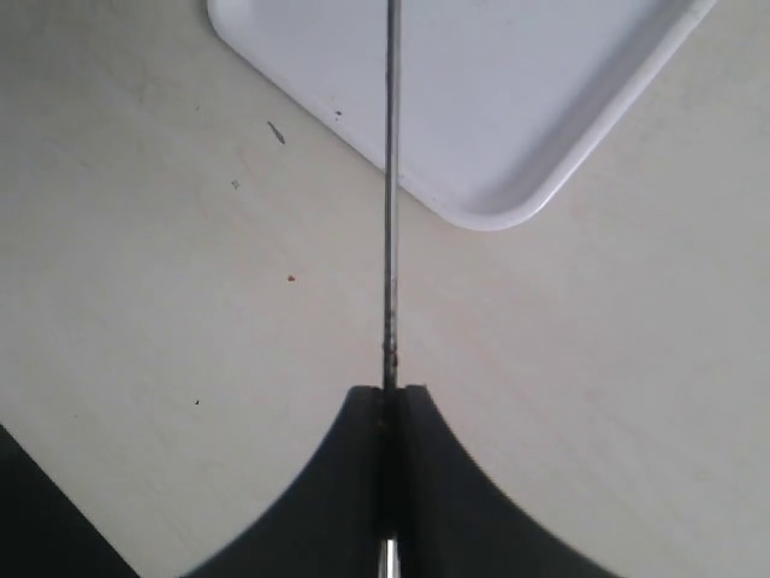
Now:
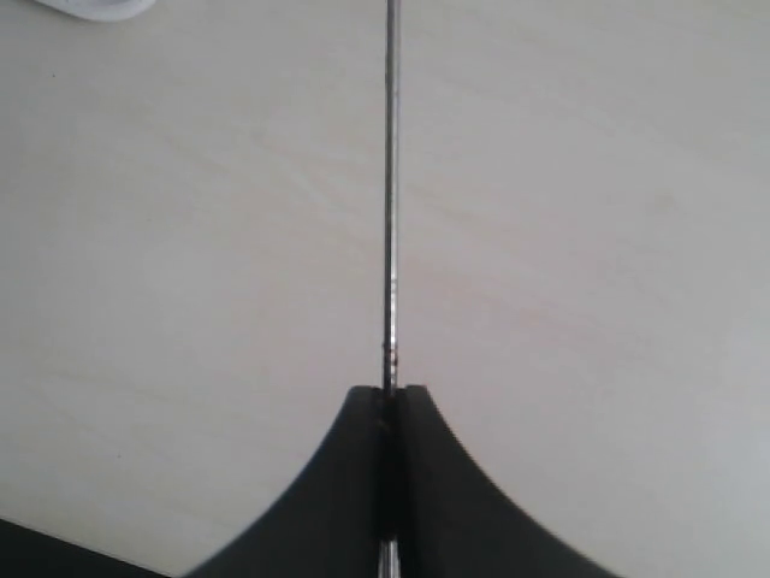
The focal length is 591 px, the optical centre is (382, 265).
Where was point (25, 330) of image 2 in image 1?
hidden
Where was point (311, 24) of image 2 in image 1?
[706, 288]
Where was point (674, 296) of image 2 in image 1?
out of view
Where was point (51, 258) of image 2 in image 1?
hidden
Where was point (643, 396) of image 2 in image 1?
out of view
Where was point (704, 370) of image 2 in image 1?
out of view
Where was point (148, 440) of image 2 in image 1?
out of view
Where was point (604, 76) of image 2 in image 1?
out of view
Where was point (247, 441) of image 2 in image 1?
out of view
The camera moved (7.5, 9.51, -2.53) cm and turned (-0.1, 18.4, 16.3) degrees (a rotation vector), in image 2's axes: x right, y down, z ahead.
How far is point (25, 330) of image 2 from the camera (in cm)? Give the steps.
Match in image 1: hidden, so can't triangulate
Estimated depth ≈ 27.4 cm
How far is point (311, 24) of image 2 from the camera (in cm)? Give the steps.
Match in image 1: (706, 288)
Lens distortion: small
With the camera's turn undone = (706, 288) rotated by (0.1, -18.4, -16.3) degrees = (486, 228)
Shift in y = 228 − 24 = 204 px
Pixels from centre = 228 − 265 = -37 px
Depth = (focal length × move down − pixels from centre × move ahead) / shift = (591 × 9.51 − (-37) × (-2.53)) / 204 = (5620.41 − 93.61) / 204 = 5526.8 / 204 = 27.1 cm
